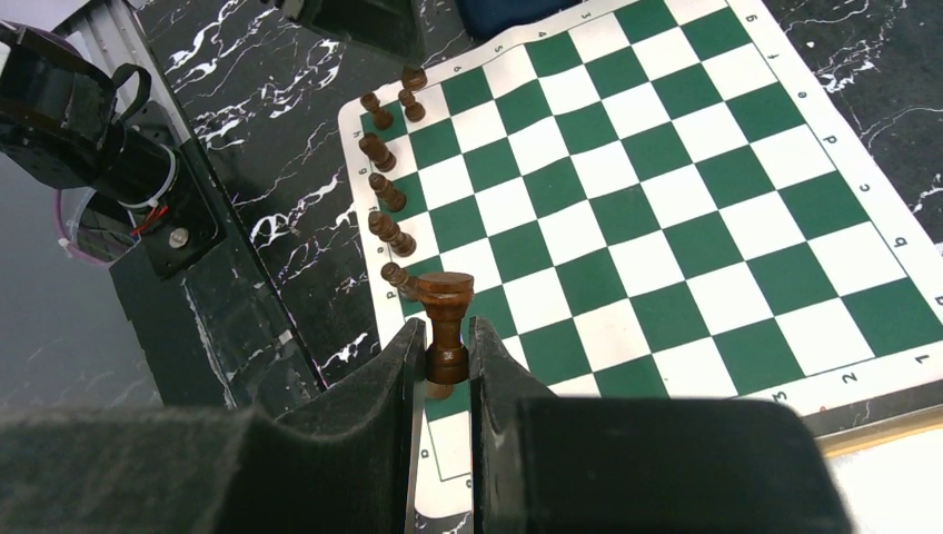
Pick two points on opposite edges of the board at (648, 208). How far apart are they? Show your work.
Physical span: about 36.2 cm
Edges: (355, 208), (905, 208)
Span in pixels = 905 - 355 = 550 px
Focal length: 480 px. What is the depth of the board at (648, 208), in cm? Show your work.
Depth = focal length * physical span / span in pixels = 480 * 36.2 / 550 = 31.6 cm
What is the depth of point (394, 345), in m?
0.12
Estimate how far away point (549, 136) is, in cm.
35.5
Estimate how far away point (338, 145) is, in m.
0.41
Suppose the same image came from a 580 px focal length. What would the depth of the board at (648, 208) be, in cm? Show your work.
Depth = focal length * physical span / span in pixels = 580 * 36.2 / 550 = 38.2 cm
